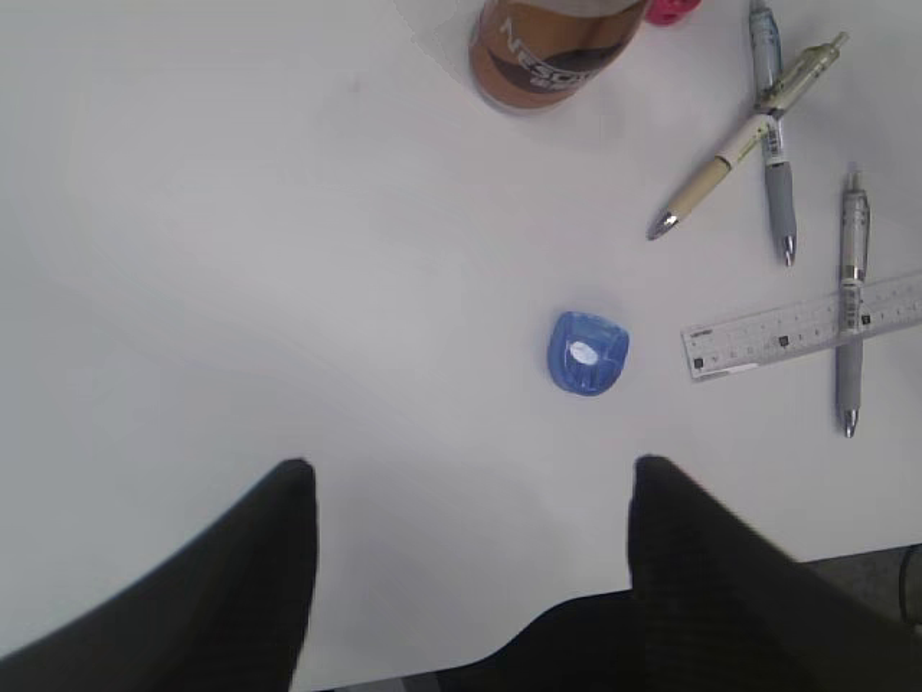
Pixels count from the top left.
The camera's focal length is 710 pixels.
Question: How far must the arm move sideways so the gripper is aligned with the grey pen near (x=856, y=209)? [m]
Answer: 0.217 m right, approximately.

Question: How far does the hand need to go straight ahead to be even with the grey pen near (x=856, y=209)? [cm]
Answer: About 29.8 cm, forward only.

